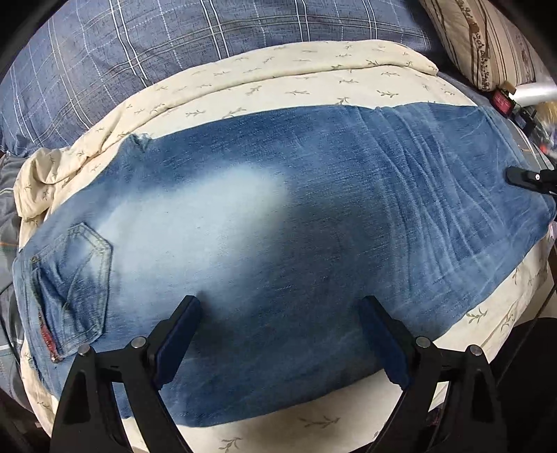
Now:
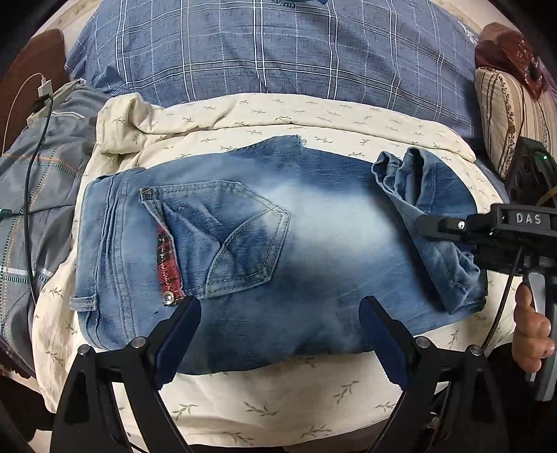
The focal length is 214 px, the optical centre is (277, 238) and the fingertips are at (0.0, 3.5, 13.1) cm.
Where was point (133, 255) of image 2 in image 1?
[36, 322]
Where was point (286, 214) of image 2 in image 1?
[107, 249]
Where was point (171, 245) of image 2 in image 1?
[41, 313]
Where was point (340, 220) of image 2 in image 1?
[178, 225]
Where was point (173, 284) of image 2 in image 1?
[51, 346]
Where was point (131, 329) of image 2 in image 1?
[50, 381]
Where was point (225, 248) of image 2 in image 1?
[65, 308]
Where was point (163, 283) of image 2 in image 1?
[47, 345]
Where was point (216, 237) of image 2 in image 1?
[61, 298]
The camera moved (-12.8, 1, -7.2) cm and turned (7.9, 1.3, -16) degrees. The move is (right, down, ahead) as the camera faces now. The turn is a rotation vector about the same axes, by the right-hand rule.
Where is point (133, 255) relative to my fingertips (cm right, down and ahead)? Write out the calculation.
Same point in image 1: (36, 322)
Lens distortion: too large to triangulate
Depth by eye ≈ 14.4 cm
Right of the camera ≈ -11.6 cm
Down from the camera ≈ 1.4 cm
Offset = (right, down, depth) − fingertips = (-11.6, 1.4, 14.4) − (0.0, 3.5, 13.1) = (-11.6, -2.1, 1.3) cm
Between the fingers? no
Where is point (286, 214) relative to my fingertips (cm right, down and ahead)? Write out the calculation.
Same point in image 1: (107, 249)
Lens distortion: too large to triangulate
Depth by eye ≈ 18.7 cm
Right of the camera = (x − centre x) × depth ÷ focal length = (286 − 277) × 18.7 ÷ 214 = 0.8 cm
Down from the camera = (y − centre y) × depth ÷ focal length = (214 − 238) × 18.7 ÷ 214 = -2.1 cm
Offset = (right, down, depth) − fingertips = (0.8, -2.1, 18.7) − (0.0, 3.5, 13.1) = (0.8, -5.6, 5.6) cm
Between the fingers? no
